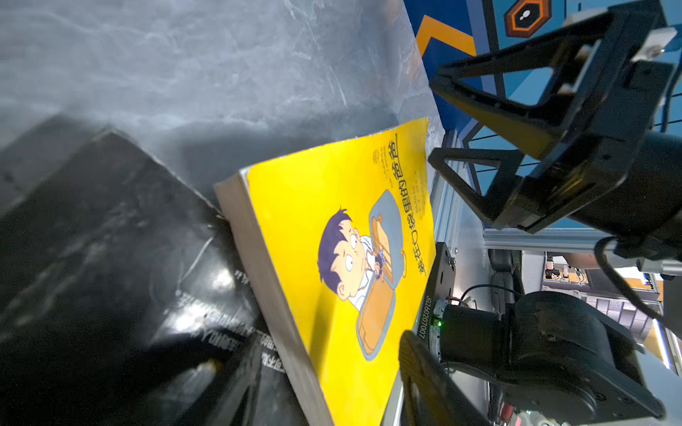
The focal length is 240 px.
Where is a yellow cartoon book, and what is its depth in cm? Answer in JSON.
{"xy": [328, 210], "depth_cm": 10.8}
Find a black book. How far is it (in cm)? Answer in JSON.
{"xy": [122, 271], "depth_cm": 6.7}
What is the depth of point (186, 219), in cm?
7.9
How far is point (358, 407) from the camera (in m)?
0.116
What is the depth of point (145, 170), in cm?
7.1
